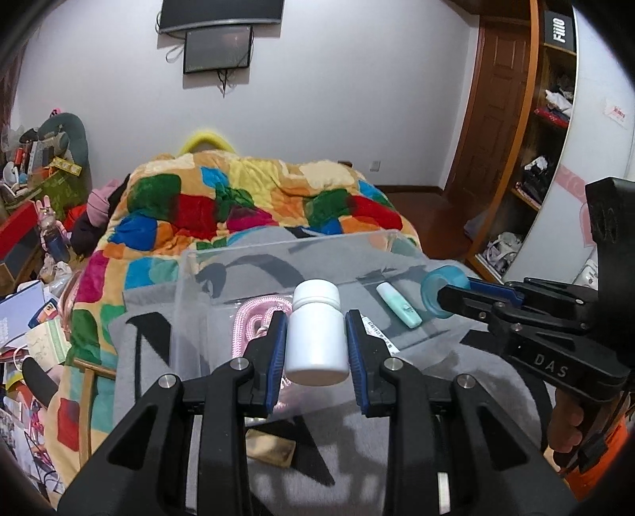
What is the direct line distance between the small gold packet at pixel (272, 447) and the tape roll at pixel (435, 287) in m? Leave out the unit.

0.170

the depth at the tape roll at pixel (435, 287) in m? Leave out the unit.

0.158

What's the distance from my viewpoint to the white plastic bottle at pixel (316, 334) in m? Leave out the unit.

0.101

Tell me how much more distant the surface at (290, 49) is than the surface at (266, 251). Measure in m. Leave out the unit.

0.855

